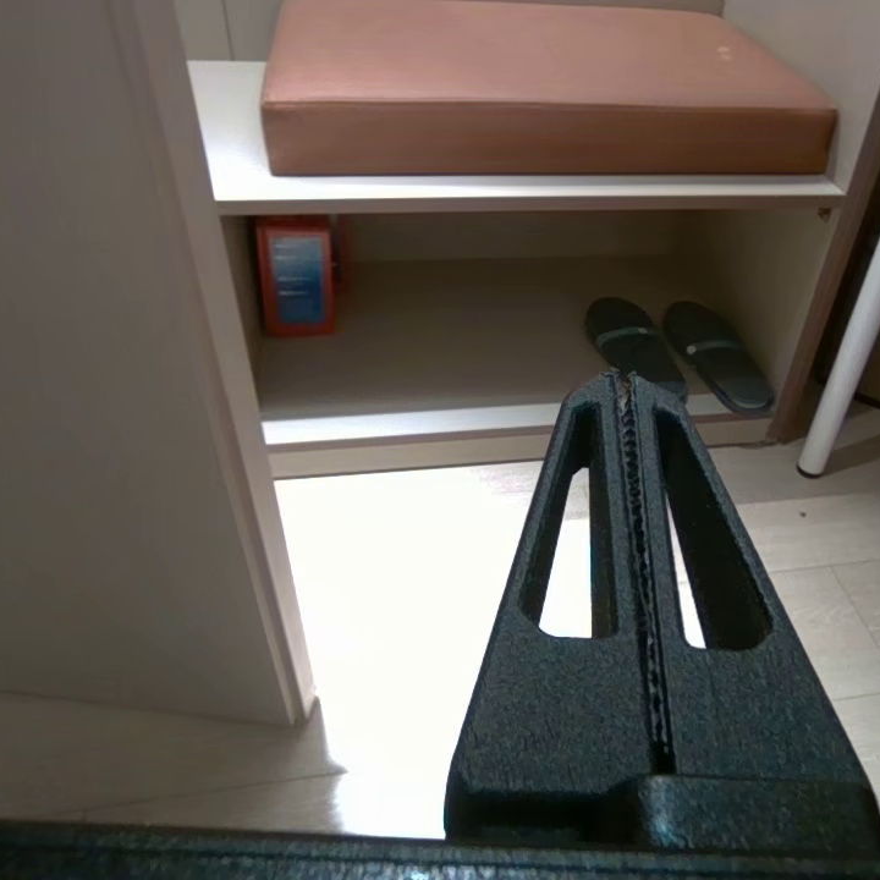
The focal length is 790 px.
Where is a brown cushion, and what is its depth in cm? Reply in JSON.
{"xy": [418, 87], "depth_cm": 90.1}
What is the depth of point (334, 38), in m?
1.005
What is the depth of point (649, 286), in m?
1.456
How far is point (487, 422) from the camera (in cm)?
118.5
